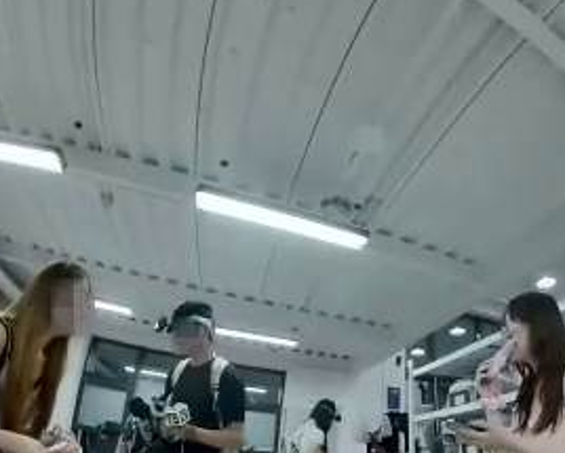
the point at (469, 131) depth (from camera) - 1.75m
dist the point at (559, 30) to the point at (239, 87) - 1.76m
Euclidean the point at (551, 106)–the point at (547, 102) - 0.04m
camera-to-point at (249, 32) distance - 1.73m
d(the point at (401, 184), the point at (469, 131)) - 0.63m
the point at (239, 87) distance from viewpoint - 2.00m
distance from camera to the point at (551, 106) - 1.40m
